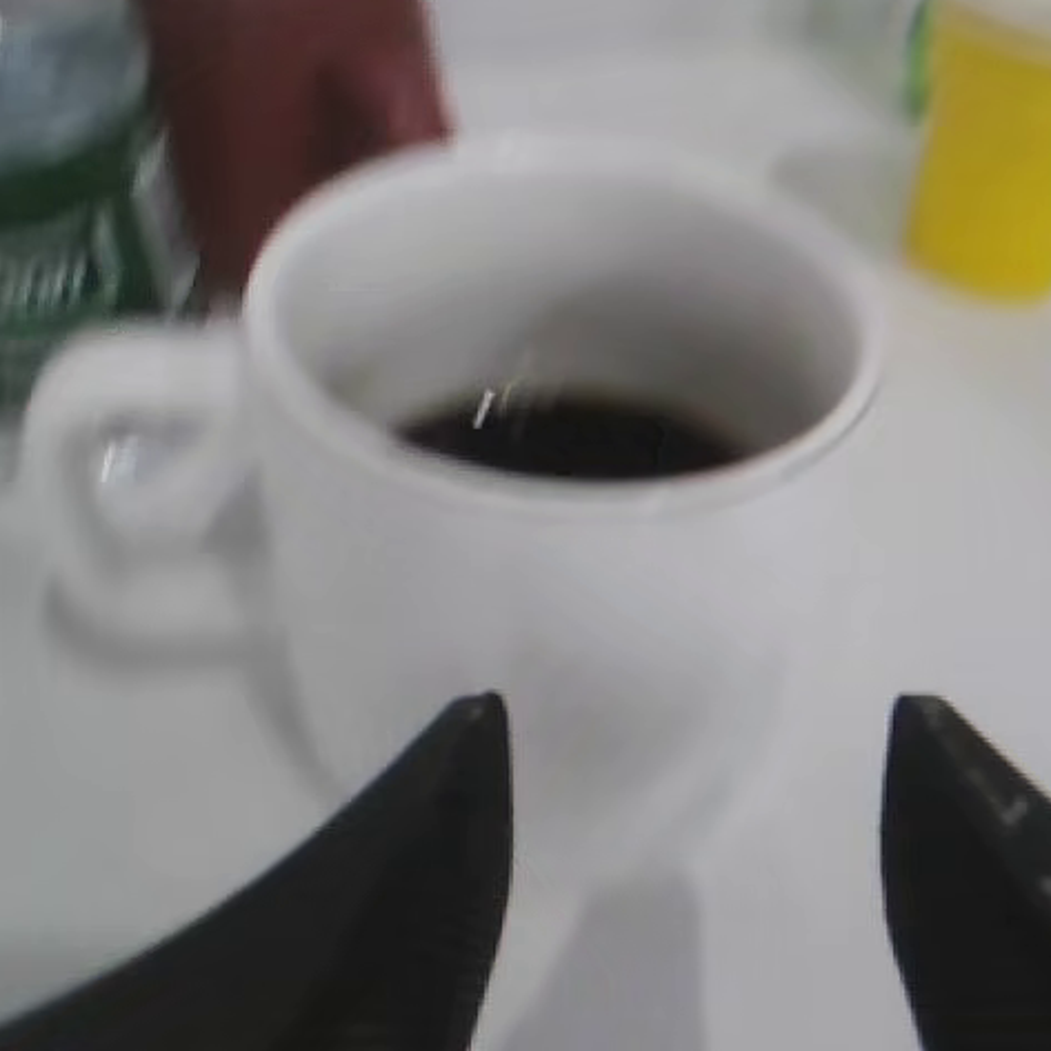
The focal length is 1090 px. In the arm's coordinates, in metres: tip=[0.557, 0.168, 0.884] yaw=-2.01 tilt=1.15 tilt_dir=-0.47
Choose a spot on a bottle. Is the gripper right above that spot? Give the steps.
Bottle: at (72, 223)
Where the gripper would land: (651, 978)
Error right in the picture ≈ -0.102 m
Error up in the picture ≈ 0.092 m
Picture right, in the arm's axes = (cos(yaw), sin(yaw)) = (cos(-2.01), sin(-2.01)) = (-0.425, -0.905)
Picture up, in the arm's axes = (-sin(yaw), cos(yaw)) = (0.905, -0.425)
Move = error right × picture right + error up × picture up = -0.102 × (-0.425, -0.905) + 0.092 × (0.905, -0.425) = (0.127, 0.053) m
New position = tip + move = (0.557, 0.168) + (0.127, 0.053) = (0.684, 0.221) m
Distance to move = √(0.127² + 0.053²) = 0.138 m
Lined up (within 0.02 m)? 0.138 ≥ 0.02, so no
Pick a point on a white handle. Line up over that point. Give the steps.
White handle: at (145, 578)
Where the gripper would land: (651, 978)
Error right in the picture ≈ -0.083 m
Error up in the picture ≈ 0.046 m
Picture right, in the arm's axes = (cos(yaw), sin(yaw)) = (cos(-2.01), sin(-2.01)) = (-0.425, -0.905)
Picture up, in the arm's axes = (-sin(yaw), cos(yaw)) = (0.905, -0.425)
Move = error right × picture right + error up × picture up = -0.083 × (-0.425, -0.905) + 0.046 × (0.905, -0.425) = (0.077, 0.056) m
New position = tip + move = (0.557, 0.168) + (0.077, 0.056) = (0.634, 0.224) m
Distance to move = √(0.077² + 0.056²) = 0.095 m
Lined up to begin with (within 0.02 m)? 0.095 ≥ 0.02, so no
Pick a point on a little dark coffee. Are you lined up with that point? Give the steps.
Little dark coffee: at (569, 438)
Where the gripper would land: (651, 978)
Error right in the picture ≈ -0.019 m
Error up in the picture ≈ 0.078 m
Picture right, in the arm's axes = (cos(yaw), sin(yaw)) = (cos(-2.01), sin(-2.01)) = (-0.425, -0.905)
Picture up, in the arm's axes = (-sin(yaw), cos(yaw)) = (0.905, -0.425)
Move = error right × picture right + error up × picture up = -0.019 × (-0.425, -0.905) + 0.078 × (0.905, -0.425) = (0.079, -0.016) m
New position = tip + move = (0.557, 0.168) + (0.079, -0.016) = (0.636, 0.152) m
Distance to move = √(0.079² + (-0.016)²) = 0.081 m
Lined up (within 0.02 m)? 0.081 ≥ 0.02, so no
